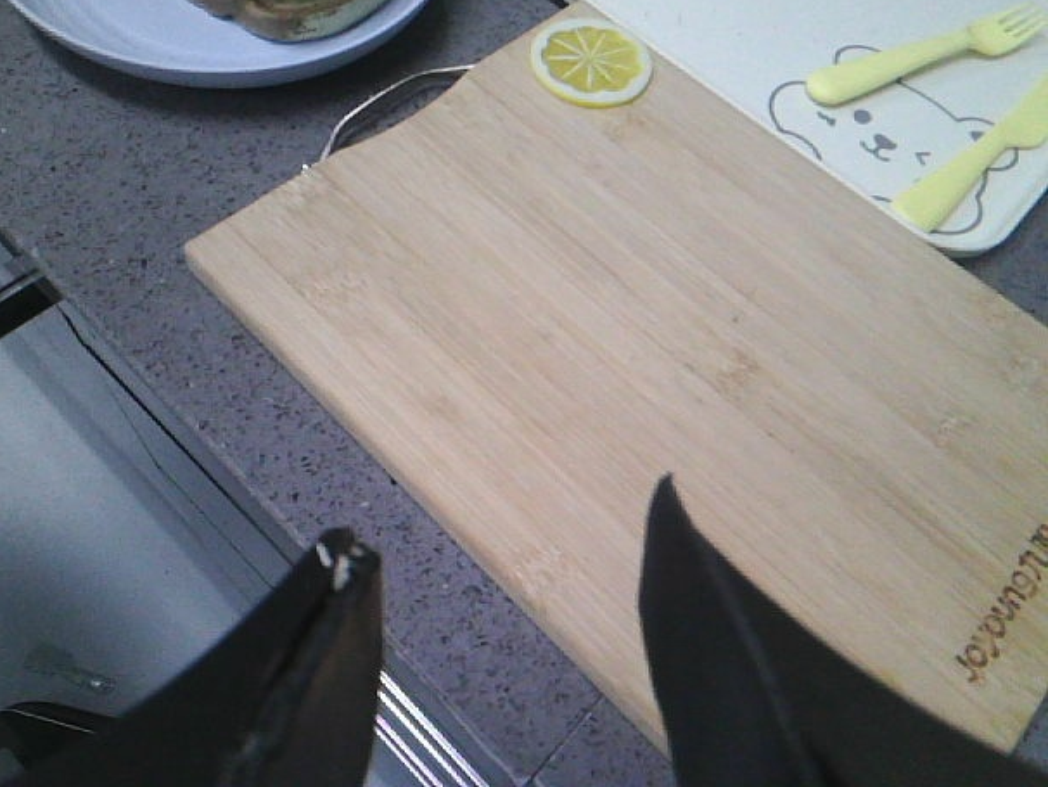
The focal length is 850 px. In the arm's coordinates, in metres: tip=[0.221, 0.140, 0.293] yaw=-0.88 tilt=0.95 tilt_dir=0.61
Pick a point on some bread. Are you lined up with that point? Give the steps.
Bread: pixel (274, 7)
Where the gripper would land, going straight down: (451, 766)
Gap right in the image ≈ -0.091 m
Gap up in the image ≈ 0.323 m
Image right, in the arm's axes = (cos(yaw), sin(yaw)) = (cos(-0.88), sin(-0.88)) = (0.637, -0.771)
Image up, in the arm's axes = (-sin(yaw), cos(yaw)) = (0.771, 0.637)
Move = gap right · image right + gap up · image up = -0.091 · (0.637, -0.771) + 0.323 · (0.771, 0.637) = (0.191, 0.276) m
Goal = tip + move = (0.221, 0.140) + (0.191, 0.276) = (0.412, 0.416) m
Length of the move = √(0.191² + 0.276²) = 0.336 m
Lined up (within 0.02 m)? 0.336 ≥ 0.02, so no
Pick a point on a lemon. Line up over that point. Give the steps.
Lemon: pixel (588, 61)
Where the gripper would land, going straight down: (451, 766)
Gap right in the image ≈ 0.059 m
Gap up in the image ≈ 0.303 m
Image right, in the arm's axes = (cos(yaw), sin(yaw)) = (cos(-0.88), sin(-0.88)) = (0.637, -0.771)
Image up, in the arm's axes = (-sin(yaw), cos(yaw)) = (0.771, 0.637)
Move = gap right · image right + gap up · image up = 0.059 · (0.637, -0.771) + 0.303 · (0.771, 0.637) = (0.271, 0.148) m
Goal = tip + move = (0.221, 0.140) + (0.271, 0.148) = (0.492, 0.288) m
Length of the move = √(0.271² + 0.148²) = 0.309 m
Lined up already (within 0.02 m)? 0.309 ≥ 0.02, so no
